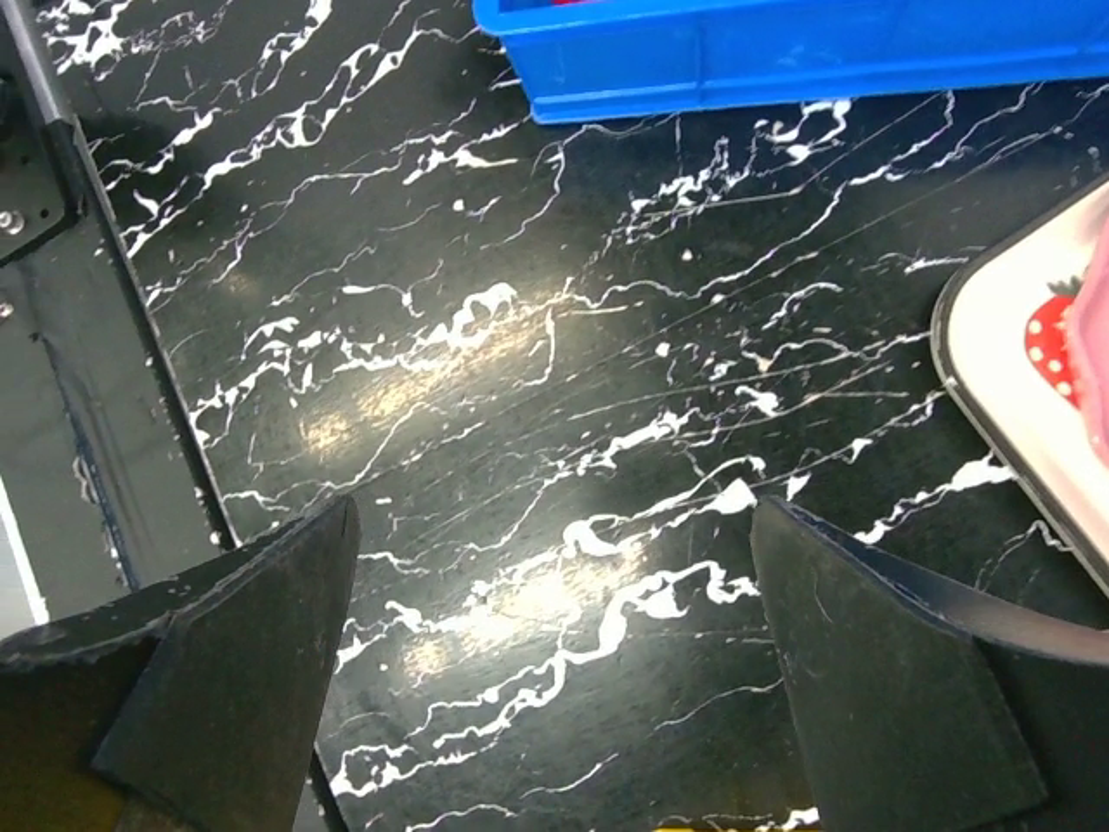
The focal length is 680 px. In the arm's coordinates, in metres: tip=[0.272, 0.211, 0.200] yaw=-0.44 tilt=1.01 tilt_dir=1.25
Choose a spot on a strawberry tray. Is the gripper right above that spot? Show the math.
Strawberry tray: at (1023, 347)
Going straight down, the gripper lands at: (630, 510)
Offset right in the image ≈ 0.178 m
Offset up in the image ≈ 0.070 m
Image right, in the arm's axes = (cos(yaw), sin(yaw)) = (cos(-0.44), sin(-0.44)) = (0.905, -0.426)
Image up, in the arm's axes = (-sin(yaw), cos(yaw)) = (0.426, 0.905)
Move = offset right * image right + offset up * image up = 0.178 * (0.905, -0.426) + 0.070 * (0.426, 0.905) = (0.191, -0.012) m
Target = tip + move = (0.272, 0.211) + (0.191, -0.012) = (0.463, 0.199) m
Length of the move = sqrt(0.191^2 + (-0.012)^2) = 0.191 m
Lined up (within 0.02 m)? 0.191 >= 0.02, so no
